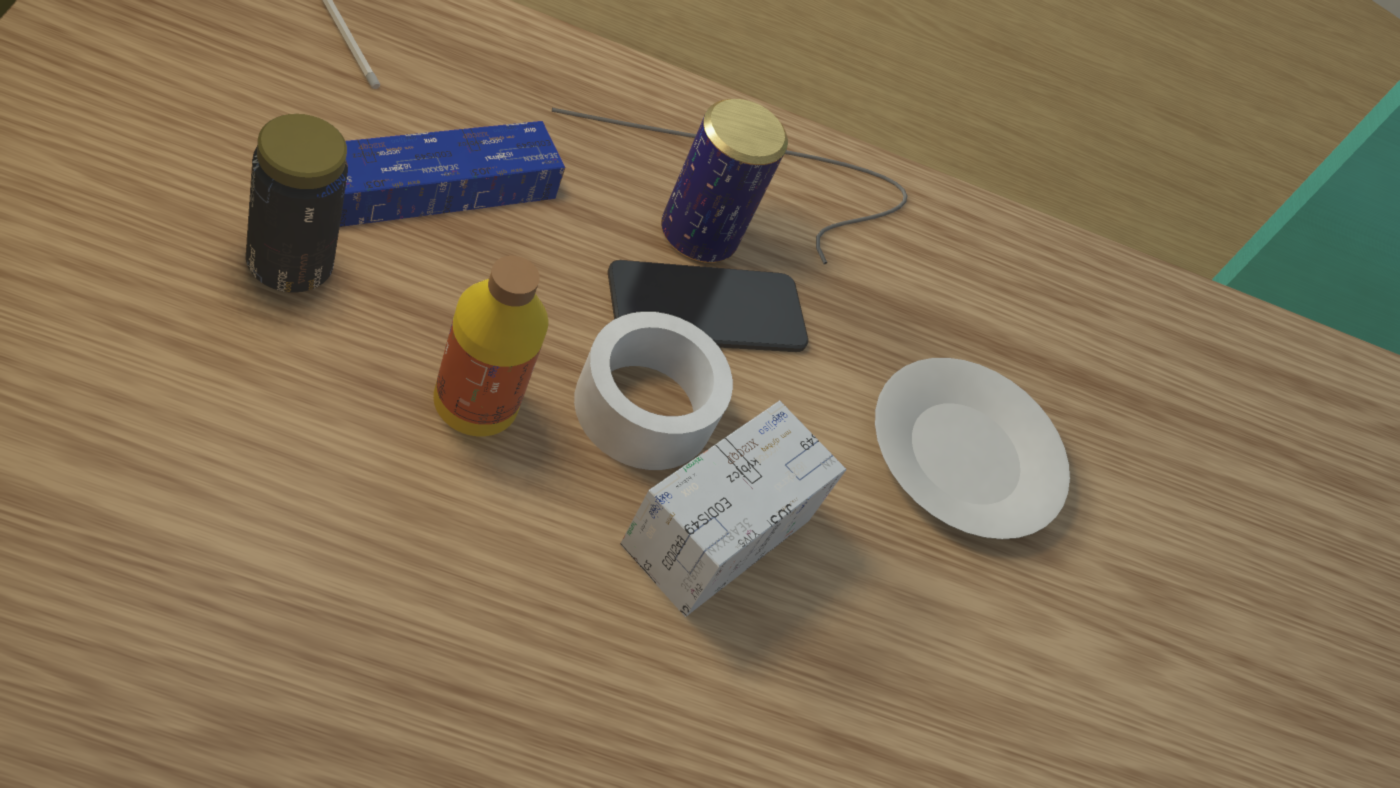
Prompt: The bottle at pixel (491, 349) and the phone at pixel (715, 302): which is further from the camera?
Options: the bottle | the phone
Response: the phone

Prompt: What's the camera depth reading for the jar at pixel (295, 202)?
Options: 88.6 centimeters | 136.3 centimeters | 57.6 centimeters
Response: 88.6 centimeters

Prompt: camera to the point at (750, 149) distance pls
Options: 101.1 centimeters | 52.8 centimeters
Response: 101.1 centimeters

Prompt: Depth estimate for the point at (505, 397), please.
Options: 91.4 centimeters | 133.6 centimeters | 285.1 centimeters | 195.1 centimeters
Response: 91.4 centimeters

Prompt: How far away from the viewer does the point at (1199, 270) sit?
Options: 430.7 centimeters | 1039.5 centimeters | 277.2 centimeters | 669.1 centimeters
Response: 277.2 centimeters

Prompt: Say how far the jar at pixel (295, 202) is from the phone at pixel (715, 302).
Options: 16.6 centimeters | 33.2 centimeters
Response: 33.2 centimeters

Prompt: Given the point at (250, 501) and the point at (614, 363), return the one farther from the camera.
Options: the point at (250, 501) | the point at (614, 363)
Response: the point at (614, 363)

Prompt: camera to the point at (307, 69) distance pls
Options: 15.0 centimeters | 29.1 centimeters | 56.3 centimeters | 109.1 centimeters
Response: 109.1 centimeters

